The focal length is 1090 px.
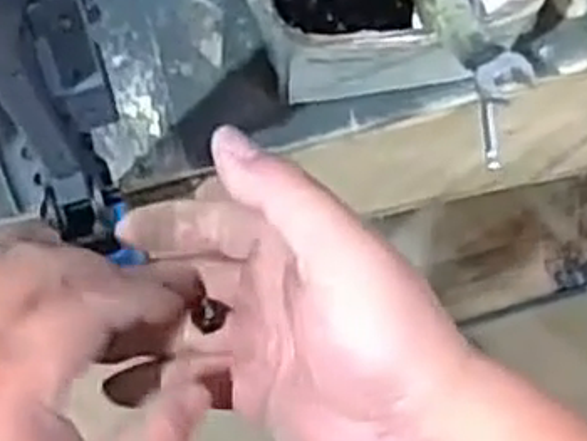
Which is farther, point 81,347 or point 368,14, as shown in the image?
point 368,14

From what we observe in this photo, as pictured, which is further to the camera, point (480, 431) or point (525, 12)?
point (525, 12)

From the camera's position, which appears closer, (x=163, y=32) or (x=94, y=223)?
(x=94, y=223)

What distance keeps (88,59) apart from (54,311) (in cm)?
9.2

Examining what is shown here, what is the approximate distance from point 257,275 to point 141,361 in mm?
62

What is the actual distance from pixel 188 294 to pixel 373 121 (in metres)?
0.199

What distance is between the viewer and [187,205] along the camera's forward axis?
0.448 meters

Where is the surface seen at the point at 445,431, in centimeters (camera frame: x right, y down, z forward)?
(5.1, 7.2, 36.3)

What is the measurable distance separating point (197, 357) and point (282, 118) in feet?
0.638

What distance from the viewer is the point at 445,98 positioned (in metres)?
0.598

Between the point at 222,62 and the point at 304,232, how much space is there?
25.3 cm

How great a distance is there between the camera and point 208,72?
600mm

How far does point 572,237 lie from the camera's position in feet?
4.493

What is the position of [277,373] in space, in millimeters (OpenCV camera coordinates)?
(-6, 59, 420)

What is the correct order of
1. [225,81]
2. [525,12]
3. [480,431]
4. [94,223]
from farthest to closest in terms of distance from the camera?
[225,81] → [525,12] → [94,223] → [480,431]

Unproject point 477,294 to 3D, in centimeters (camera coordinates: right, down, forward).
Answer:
(22.9, 9.2, 134.2)

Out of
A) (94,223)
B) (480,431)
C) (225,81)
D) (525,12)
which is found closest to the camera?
(480,431)

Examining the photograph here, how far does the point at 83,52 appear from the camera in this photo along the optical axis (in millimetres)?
398

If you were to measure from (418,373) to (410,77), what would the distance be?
25.7cm

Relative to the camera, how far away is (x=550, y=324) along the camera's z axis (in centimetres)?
127.9

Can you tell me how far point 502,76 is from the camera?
0.493 m

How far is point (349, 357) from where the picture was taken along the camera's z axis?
0.364m

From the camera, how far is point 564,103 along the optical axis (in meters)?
0.905
